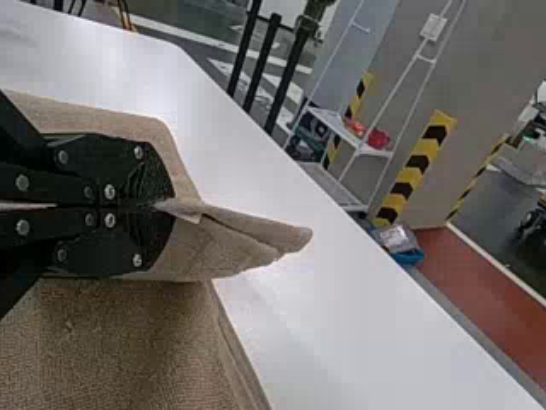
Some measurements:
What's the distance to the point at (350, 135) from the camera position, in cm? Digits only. 211.3
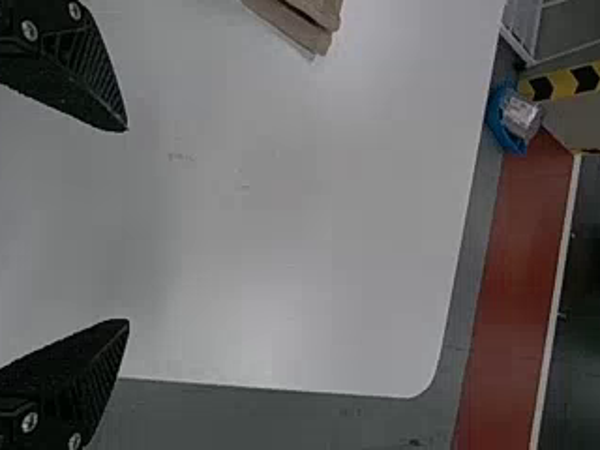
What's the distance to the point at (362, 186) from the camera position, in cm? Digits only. 35.7
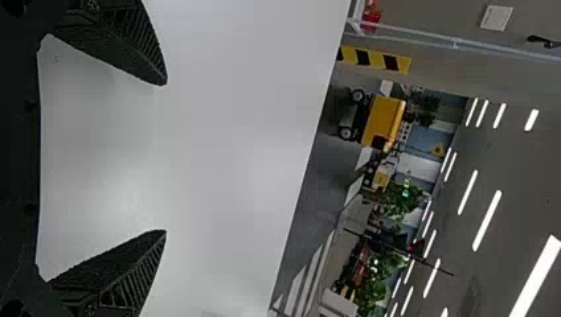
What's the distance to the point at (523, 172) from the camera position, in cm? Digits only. 459.3
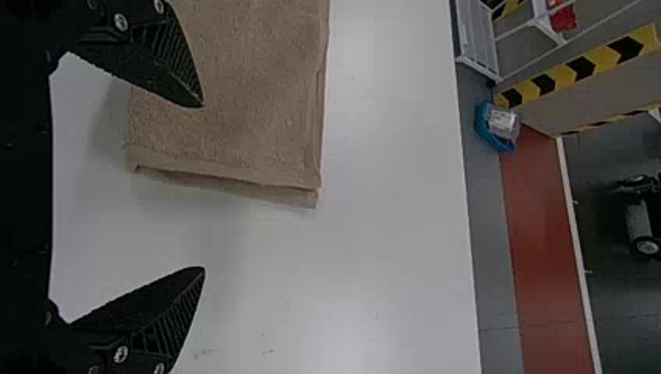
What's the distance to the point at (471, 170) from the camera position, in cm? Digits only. 189.7
